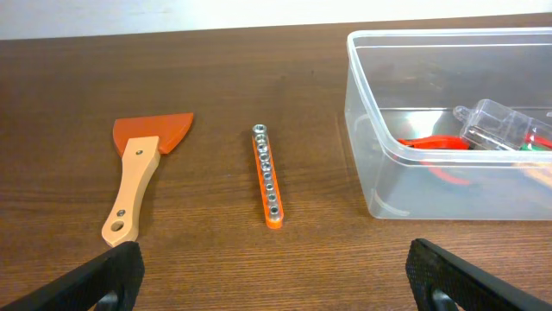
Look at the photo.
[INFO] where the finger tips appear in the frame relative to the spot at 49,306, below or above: above
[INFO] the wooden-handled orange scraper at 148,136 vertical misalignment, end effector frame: 4.7 centimeters down
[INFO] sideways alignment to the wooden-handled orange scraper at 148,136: 14.5 centimeters to the left
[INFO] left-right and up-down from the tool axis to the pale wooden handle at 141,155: 14.3 centimeters to the left, then 5.7 centimeters down
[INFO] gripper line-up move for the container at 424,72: 16.6 centimeters to the right, then 2.0 centimeters up
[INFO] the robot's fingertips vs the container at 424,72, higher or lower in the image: lower
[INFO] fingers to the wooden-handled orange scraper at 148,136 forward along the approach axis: 22.3 centimeters
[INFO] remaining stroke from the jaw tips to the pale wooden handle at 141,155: 19.3 centimeters
